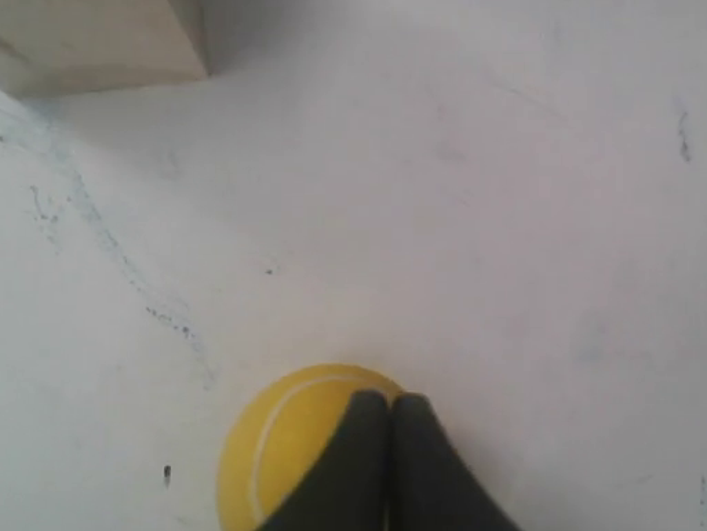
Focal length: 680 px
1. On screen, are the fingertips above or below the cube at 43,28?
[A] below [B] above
A
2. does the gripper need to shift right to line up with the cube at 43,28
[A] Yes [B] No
B
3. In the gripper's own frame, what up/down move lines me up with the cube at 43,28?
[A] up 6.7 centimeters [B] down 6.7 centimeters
A
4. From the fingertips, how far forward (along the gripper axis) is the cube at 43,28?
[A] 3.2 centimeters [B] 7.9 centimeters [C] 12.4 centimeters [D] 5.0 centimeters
B
